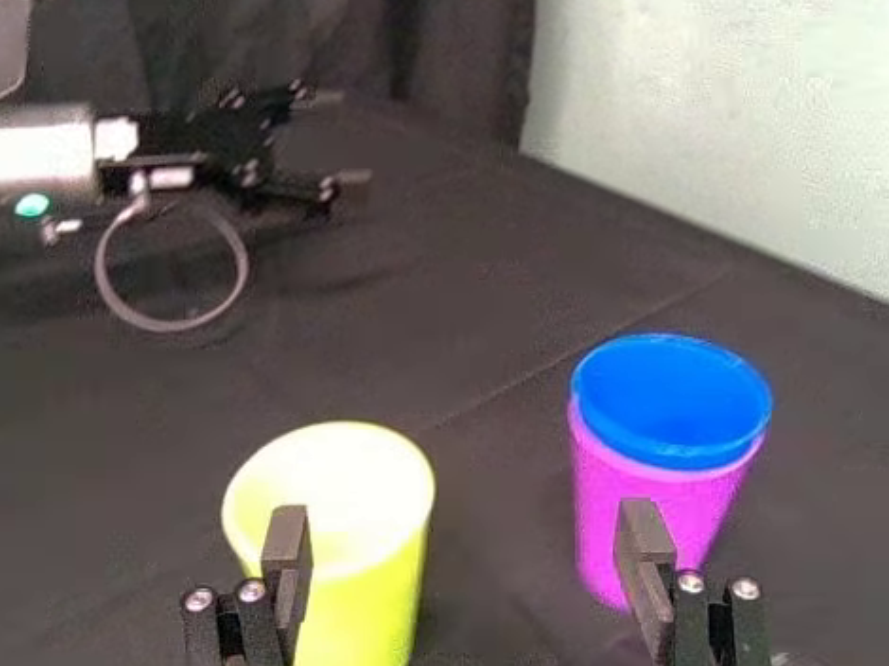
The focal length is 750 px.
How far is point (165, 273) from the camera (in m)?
0.523
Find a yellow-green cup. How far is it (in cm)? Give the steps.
Location: (364, 479)
Opposite edges: (293, 431), (408, 661)
Apparent span = √((408 − 293)² + (661 − 431)²) = 257 px
True span ≈ 9.1 cm
Depth = focal length × true span / apparent span = 750 × 9.1 / 257 = 26.6 cm
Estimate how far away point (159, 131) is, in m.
0.418
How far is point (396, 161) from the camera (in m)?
0.693
